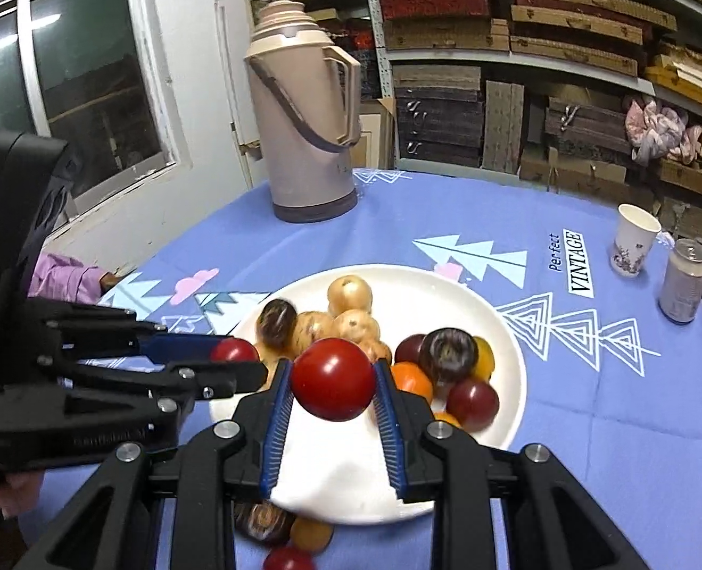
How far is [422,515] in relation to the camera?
177 millimetres

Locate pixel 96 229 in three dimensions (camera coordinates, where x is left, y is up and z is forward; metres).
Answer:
(1.007, 0.224, 0.995)

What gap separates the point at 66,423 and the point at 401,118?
153.3 cm

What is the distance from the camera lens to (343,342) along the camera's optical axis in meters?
0.116

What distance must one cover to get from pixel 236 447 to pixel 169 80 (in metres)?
1.555

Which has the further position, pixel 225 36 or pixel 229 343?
pixel 225 36

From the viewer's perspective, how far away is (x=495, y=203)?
52.7cm

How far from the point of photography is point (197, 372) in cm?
13.1

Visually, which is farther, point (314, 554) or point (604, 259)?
point (604, 259)

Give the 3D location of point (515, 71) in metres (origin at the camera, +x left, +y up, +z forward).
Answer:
(-0.671, 0.849, 0.978)

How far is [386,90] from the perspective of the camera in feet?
4.174

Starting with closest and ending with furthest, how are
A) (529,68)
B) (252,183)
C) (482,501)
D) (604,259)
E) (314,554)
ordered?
1. (482,501)
2. (314,554)
3. (604,259)
4. (529,68)
5. (252,183)

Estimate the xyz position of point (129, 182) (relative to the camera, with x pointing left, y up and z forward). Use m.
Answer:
(0.965, 0.457, 1.145)

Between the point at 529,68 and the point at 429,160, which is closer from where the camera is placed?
the point at 529,68

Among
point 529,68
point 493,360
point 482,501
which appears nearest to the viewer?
point 482,501

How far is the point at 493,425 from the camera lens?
20.7 centimetres

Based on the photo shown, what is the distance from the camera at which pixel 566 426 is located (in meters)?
0.207

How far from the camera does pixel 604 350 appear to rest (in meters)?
0.256

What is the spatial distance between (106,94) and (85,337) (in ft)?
4.984

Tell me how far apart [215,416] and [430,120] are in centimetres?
141.0

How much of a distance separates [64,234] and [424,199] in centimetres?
128.4

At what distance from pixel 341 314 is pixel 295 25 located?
1.410ft

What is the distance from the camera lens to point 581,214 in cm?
47.8
